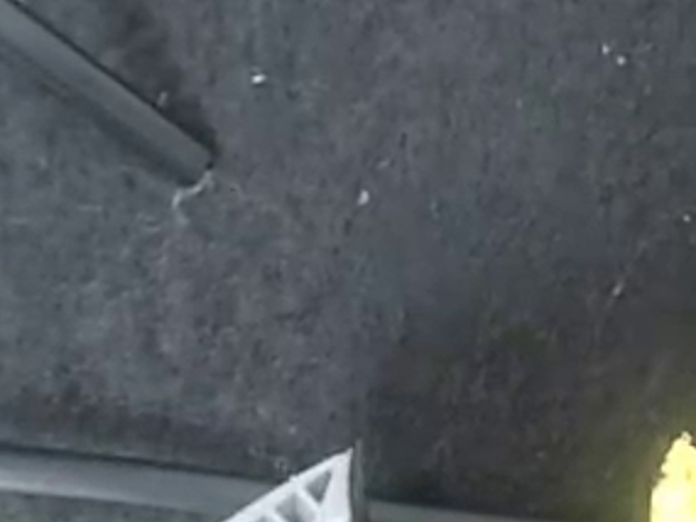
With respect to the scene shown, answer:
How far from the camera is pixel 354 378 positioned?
0.442 feet

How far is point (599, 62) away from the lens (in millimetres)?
135

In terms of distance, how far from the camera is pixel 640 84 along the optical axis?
135 mm

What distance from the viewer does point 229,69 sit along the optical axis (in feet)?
0.443

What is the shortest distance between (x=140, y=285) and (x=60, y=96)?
0.91 inches

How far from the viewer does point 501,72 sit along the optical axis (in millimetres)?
135

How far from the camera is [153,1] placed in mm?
135

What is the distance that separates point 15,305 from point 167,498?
29mm

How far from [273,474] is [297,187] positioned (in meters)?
0.035

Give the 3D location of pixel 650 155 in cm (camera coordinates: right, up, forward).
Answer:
(3.7, 1.3, 13.5)

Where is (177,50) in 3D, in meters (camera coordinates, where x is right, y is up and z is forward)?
(-0.019, 0.024, 0.135)

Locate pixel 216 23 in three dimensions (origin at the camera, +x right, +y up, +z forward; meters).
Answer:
(-0.015, 0.028, 0.135)

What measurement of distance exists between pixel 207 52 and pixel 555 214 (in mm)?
45

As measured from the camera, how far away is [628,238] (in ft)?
0.442

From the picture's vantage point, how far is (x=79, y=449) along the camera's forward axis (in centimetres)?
13.6

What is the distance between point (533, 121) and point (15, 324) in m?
0.065

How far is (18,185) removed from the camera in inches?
5.31

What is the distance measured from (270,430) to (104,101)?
42 millimetres
